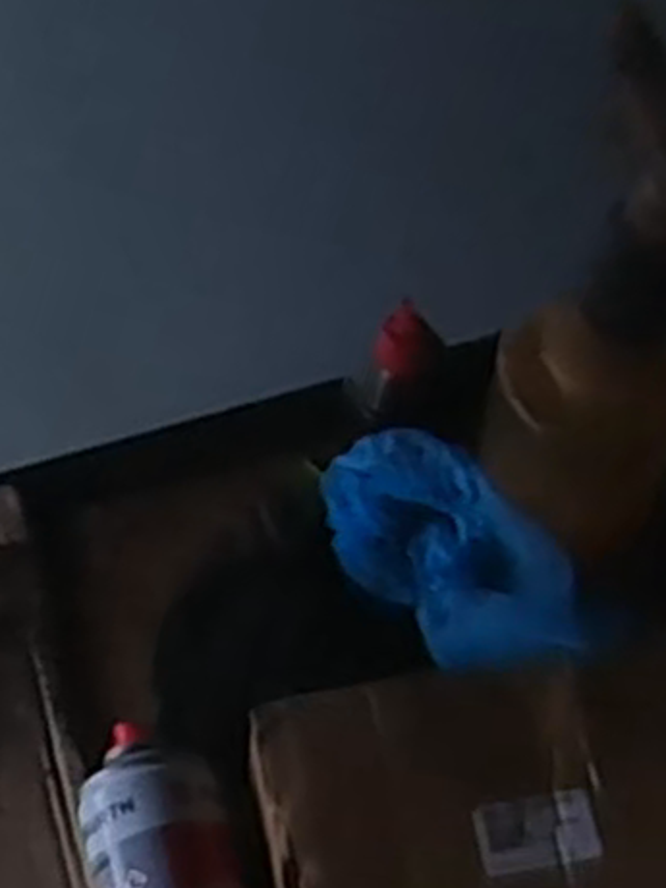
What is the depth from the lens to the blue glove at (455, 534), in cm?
66.3
